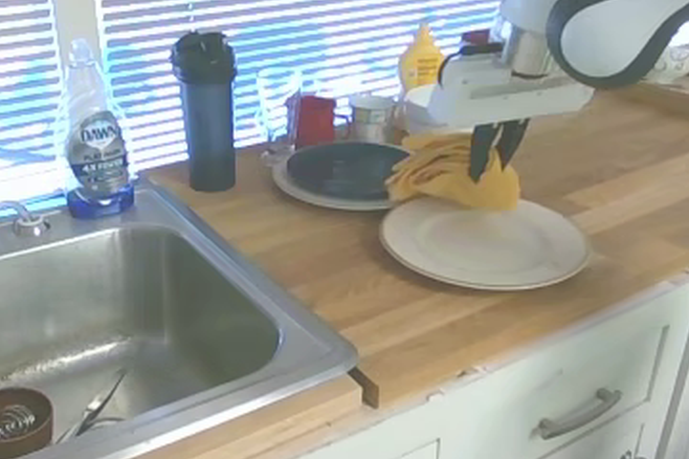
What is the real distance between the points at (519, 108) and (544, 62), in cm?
8.0
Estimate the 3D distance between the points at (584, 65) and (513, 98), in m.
0.182
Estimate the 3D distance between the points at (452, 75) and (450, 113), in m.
0.044
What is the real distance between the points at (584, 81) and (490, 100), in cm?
16.3
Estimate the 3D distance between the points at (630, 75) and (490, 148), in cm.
25.3
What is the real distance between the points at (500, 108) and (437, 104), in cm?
7.6
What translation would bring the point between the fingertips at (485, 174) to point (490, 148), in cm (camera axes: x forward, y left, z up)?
-4.6, 0.7, 3.0
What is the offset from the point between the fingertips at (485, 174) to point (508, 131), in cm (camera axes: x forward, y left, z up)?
-5.1, -1.2, 5.0
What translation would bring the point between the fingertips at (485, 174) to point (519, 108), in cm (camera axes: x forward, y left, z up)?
-8.7, -1.3, 7.2
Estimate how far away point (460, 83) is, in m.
0.806
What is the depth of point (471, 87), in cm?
81.4
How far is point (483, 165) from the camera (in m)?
0.914
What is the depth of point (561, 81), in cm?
85.2
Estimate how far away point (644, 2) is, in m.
0.618
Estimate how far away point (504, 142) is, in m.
0.903
